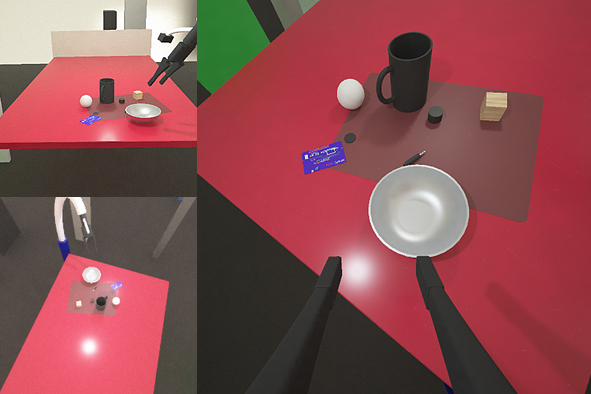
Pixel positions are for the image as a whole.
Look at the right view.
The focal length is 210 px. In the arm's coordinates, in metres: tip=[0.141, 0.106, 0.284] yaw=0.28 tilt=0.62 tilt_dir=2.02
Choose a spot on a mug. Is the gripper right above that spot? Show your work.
Mug: pixel (407, 71)
Spot straight below the gripper: (393, 275)
Error right in the image ≈ 0.041 m
Error up in the image ≈ 0.314 m
Image right, in the arm's axes = (cos(yaw), sin(yaw)) = (cos(0.28), sin(0.28)) = (0.961, 0.276)
Image up, in the arm's axes = (-sin(yaw), cos(yaw)) = (-0.276, 0.961)
Move = error right * image right + error up * image up = 0.041 * (0.961, 0.276) + 0.314 * (-0.276, 0.961) = (-0.047, 0.313) m
Target = tip + move = (0.141, 0.106) + (-0.047, 0.313) = (0.094, 0.419) m
Length of the move = sqrt((-0.047)^2 + 0.313^2) = 0.317 m
Lined up (within 0.02 m)? 0.317 >= 0.02, so no
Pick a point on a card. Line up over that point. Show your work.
Card: pixel (323, 157)
Spot straight below the gripper: (393, 275)
Error right in the image ≈ -0.130 m
Error up in the image ≈ 0.221 m
Image right, in the arm's axes = (cos(yaw), sin(yaw)) = (cos(0.28), sin(0.28)) = (0.961, 0.276)
Image up, in the arm's axes = (-sin(yaw), cos(yaw)) = (-0.276, 0.961)
Move = error right * image right + error up * image up = -0.130 * (0.961, 0.276) + 0.221 * (-0.276, 0.961) = (-0.186, 0.177) m
Target = tip + move = (0.141, 0.106) + (-0.186, 0.177) = (-0.045, 0.283) m
Length of the move = sqrt((-0.186)^2 + 0.177^2) = 0.257 m
Lined up before moving (within 0.02 m)? 0.257 >= 0.02, so no
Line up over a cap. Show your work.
Cap: pixel (435, 114)
Spot straight below the gripper: (393, 275)
Error right in the image ≈ 0.092 m
Error up in the image ≈ 0.283 m
Image right, in the arm's axes = (cos(yaw), sin(yaw)) = (cos(0.28), sin(0.28)) = (0.961, 0.276)
Image up, in the arm's axes = (-sin(yaw), cos(yaw)) = (-0.276, 0.961)
Move = error right * image right + error up * image up = 0.092 * (0.961, 0.276) + 0.283 * (-0.276, 0.961) = (0.010, 0.297) m
Target = tip + move = (0.141, 0.106) + (0.010, 0.297) = (0.151, 0.403) m
Length of the move = sqrt(0.010^2 + 0.297^2) = 0.297 m
Lined up before moving (within 0.02 m)? 0.297 >= 0.02, so no
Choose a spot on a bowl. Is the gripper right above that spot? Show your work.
Bowl: pixel (419, 211)
Spot straight below the gripper: (393, 275)
Error right in the image ≈ 0.046 m
Error up in the image ≈ 0.098 m
Image right, in the arm's axes = (cos(yaw), sin(yaw)) = (cos(0.28), sin(0.28)) = (0.961, 0.276)
Image up, in the arm's axes = (-sin(yaw), cos(yaw)) = (-0.276, 0.961)
Move = error right * image right + error up * image up = 0.046 * (0.961, 0.276) + 0.098 * (-0.276, 0.961) = (0.017, 0.107) m
Target = tip + move = (0.141, 0.106) + (0.017, 0.107) = (0.158, 0.213) m
Length of the move = sqrt(0.017^2 + 0.107^2) = 0.108 m
Lined up (within 0.02 m)? 0.108 >= 0.02, so no
